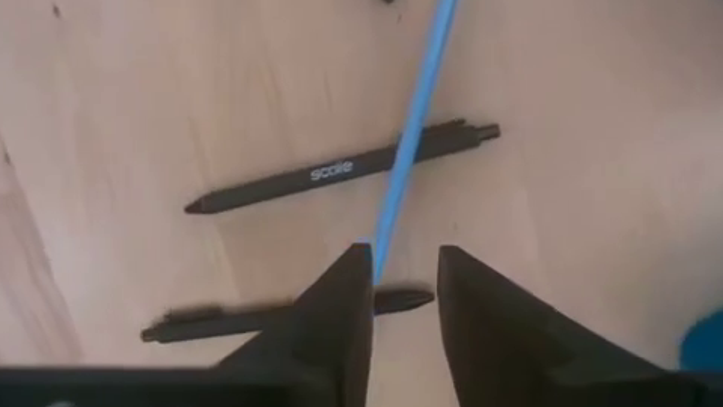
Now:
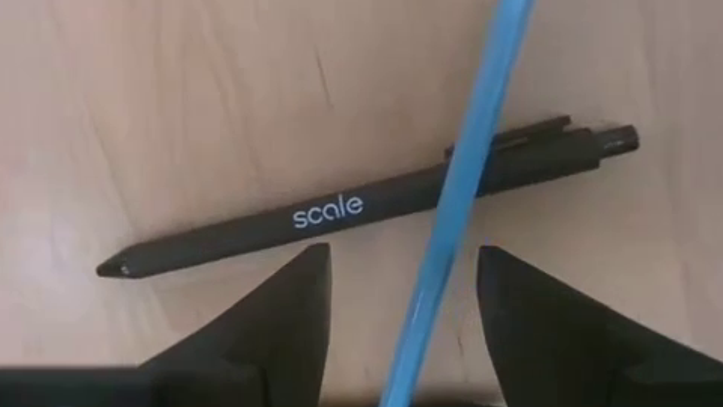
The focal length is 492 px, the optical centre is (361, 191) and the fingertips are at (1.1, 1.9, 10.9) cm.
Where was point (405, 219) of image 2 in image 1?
[375, 176]
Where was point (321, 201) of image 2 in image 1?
[328, 164]
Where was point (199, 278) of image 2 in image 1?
[248, 214]
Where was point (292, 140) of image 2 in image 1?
[310, 129]
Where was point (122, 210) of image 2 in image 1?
[200, 172]
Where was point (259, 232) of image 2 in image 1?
[289, 184]
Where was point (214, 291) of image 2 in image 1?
[258, 223]
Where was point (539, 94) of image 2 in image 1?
[448, 106]
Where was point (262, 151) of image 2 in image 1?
[291, 136]
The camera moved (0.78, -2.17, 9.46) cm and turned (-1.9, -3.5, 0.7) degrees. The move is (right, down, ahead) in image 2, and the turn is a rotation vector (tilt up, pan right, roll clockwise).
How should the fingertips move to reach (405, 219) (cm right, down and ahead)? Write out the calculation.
Same point in image 1: (375, 176)
Lens distortion: small
Without the rotation = (375, 176) rotated by (1.9, 3.5, -0.7) degrees = (405, 159)
Disparity in y = 159 - 219 = -60 px
Pixels from centre = 159 - 191 = -32 px
Depth = (focal length * move down - pixels from centre * move ahead) / disparity = (492 * (-2.17) - (-32) * 9.46) / (-60) = (-1067.64 - (-302.72)) / (-60) = -764.92 / (-60) = 12.7 cm
Right of the camera = (x - centre x) * depth / focal length = (405 - 361) * 12.7 / 492 = 1.1 cm
Down from the camera = (y - centre y) * depth / focal length = (219 - 191) * 12.7 / 492 = 0.7 cm
Offset = (right, down, depth) - fingertips = (1.1, 0.7, 12.7) - (1.1, 1.9, 10.9) = (0.0, -1.2, 1.8) cm
If I closed now, would that point be between the fingertips? no
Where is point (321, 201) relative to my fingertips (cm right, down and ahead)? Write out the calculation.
Same point in image 1: (328, 164)
Lens distortion: small
Without the rotation = (328, 164) rotated by (1.9, 3.5, -0.7) degrees = (358, 148)
Disparity in y = 148 - 201 = -53 px
Pixels from centre = 148 - 191 = -43 px
Depth = (focal length * move down - pixels from centre * move ahead) / disparity = (492 * (-2.17) - (-43) * 9.46) / (-53) = (-1067.64 - (-406.78)) / (-53) = -660.86 / (-53) = 12.5 cm
Right of the camera = (x - centre x) * depth / focal length = (321 - 361) * 12.5 / 492 = -1.0 cm
Down from the camera = (y - centre y) * depth / focal length = (201 - 191) * 12.5 / 492 = 0.3 cm
Offset = (right, down, depth) - fingertips = (-1.0, 0.3, 12.5) - (1.1, 1.9, 10.9) = (-2.1, -1.6, 1.6) cm
If I closed now, would that point be between the fingertips? no
